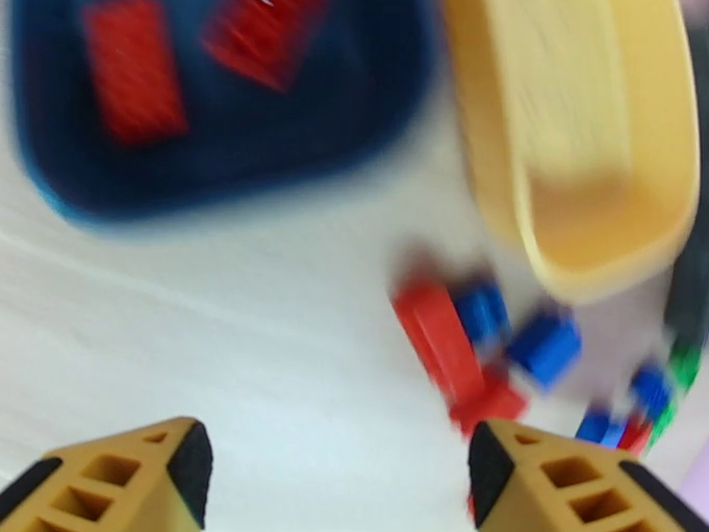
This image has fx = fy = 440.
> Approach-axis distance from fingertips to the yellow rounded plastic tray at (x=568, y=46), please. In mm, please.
Around 198 mm
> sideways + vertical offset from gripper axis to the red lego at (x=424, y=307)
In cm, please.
4 cm to the right and 5 cm down
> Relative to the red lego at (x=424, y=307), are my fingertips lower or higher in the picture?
Lower
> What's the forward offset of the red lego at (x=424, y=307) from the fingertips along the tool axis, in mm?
Around 109 mm
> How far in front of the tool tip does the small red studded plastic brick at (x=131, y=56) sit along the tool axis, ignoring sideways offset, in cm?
Around 12 cm
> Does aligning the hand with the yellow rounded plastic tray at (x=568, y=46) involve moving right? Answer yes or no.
Yes
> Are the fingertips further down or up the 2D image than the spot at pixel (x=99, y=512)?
Up
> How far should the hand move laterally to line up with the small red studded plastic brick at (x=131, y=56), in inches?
4 in to the left
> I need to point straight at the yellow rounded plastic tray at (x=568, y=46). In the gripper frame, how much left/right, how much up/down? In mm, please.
147 mm to the right and 82 mm up
